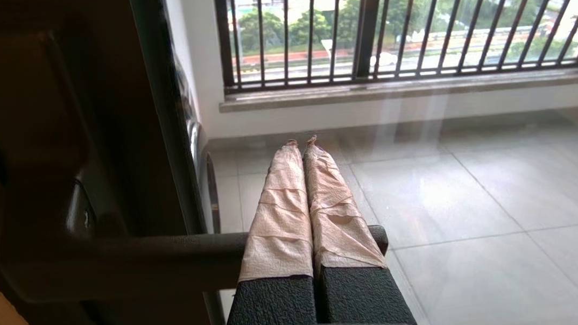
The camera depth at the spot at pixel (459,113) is 2.18m.
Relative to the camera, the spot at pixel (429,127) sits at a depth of 2.15m.
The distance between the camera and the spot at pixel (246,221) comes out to 1.58m.
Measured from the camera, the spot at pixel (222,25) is 1.67m away.
